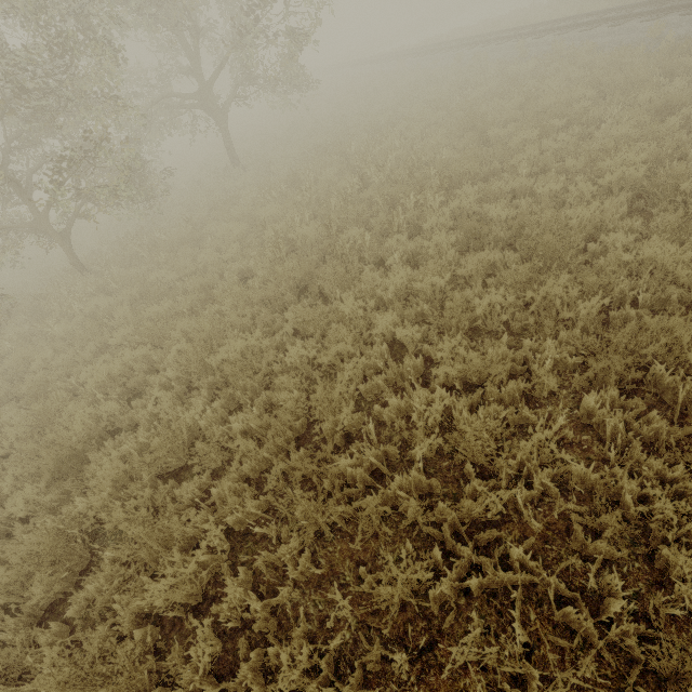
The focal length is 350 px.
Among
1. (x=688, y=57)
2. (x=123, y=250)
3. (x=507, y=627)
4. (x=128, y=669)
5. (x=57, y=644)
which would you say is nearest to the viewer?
(x=507, y=627)

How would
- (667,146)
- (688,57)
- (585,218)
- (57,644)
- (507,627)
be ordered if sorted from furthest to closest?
(688,57) → (667,146) → (585,218) → (57,644) → (507,627)

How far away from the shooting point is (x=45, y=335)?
9.36 meters

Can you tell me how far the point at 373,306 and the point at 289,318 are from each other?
1549mm

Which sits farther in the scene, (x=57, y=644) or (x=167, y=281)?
(x=167, y=281)

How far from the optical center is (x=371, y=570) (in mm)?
3279

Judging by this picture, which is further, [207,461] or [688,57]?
[688,57]

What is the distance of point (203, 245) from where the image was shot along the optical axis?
10.2 m

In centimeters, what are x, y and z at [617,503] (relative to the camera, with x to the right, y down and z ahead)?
(241, 140, 307)

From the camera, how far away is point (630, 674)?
234 centimetres

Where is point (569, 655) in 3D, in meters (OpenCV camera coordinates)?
(1.62, 2.25, 2.51)

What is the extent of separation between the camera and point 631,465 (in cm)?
315

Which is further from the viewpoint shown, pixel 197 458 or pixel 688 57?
pixel 688 57

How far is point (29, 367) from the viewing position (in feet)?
26.3

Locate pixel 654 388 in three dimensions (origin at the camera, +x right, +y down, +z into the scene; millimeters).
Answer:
(3236, 448, 3627)

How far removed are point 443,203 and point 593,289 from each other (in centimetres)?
438

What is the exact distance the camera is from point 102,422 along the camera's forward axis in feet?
18.4

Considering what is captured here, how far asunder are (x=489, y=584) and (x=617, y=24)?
18.8 m

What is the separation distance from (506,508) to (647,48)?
601 inches

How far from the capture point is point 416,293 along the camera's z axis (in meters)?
5.81

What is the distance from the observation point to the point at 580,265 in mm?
5055

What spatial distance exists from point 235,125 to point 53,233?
24.1 meters

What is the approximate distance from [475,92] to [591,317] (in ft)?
38.8
